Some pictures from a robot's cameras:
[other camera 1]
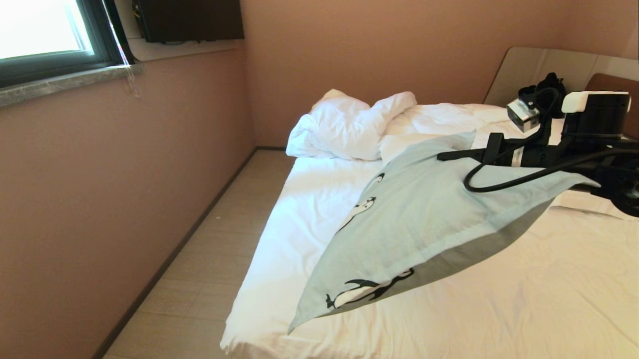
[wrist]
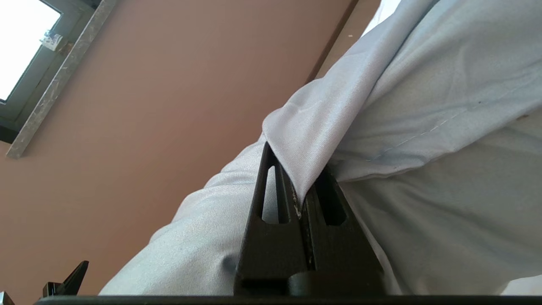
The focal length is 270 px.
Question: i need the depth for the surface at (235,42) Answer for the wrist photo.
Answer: 1.38 m

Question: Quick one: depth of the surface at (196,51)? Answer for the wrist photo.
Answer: 1.28 m

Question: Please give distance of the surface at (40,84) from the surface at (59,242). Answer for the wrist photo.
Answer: 0.66 m

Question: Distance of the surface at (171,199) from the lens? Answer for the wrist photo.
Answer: 1.40 m

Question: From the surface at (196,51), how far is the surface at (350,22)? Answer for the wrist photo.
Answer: 1.04 m

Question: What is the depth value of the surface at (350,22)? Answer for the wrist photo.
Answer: 1.75 m

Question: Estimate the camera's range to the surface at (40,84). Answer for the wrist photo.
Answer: 1.02 m

